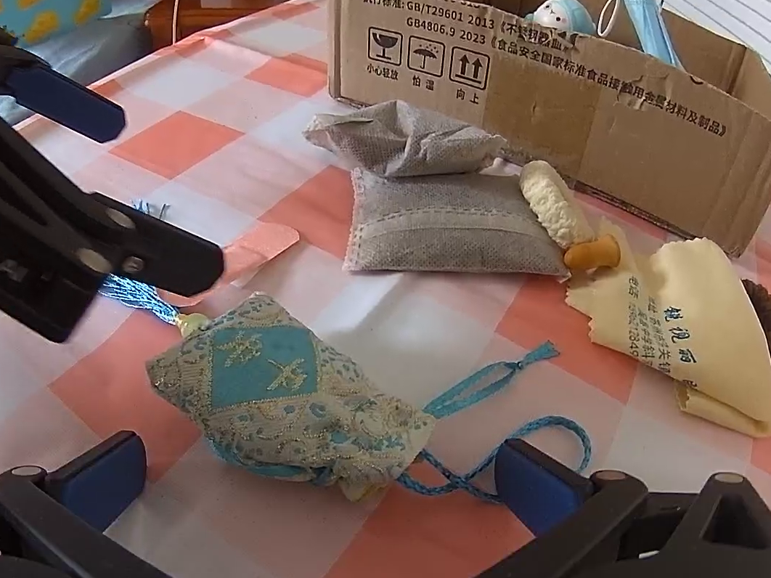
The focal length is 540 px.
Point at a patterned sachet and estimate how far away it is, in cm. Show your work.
Location: (290, 398)
Opposite edges: (244, 469), (328, 343)
Size in pixels = √((328 - 244)² + (469 - 343)²) = 151 px
Real size ≈ 4.2 cm
Distance = focal length · real size / size in pixels = 540 · 4.2 / 151 = 15.0 cm
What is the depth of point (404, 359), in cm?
18.0
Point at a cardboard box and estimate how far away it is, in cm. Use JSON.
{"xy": [666, 137], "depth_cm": 20.3}
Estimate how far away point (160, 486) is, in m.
0.145
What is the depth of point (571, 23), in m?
0.332
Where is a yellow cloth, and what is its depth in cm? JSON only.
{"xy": [697, 340], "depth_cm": 16.9}
